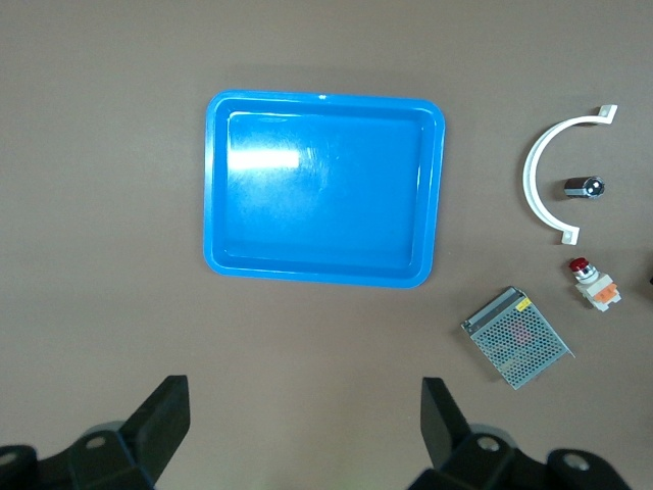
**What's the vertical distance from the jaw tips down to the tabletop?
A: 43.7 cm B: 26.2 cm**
A

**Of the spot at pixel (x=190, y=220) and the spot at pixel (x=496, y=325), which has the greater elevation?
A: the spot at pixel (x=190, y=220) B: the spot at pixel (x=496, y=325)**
B

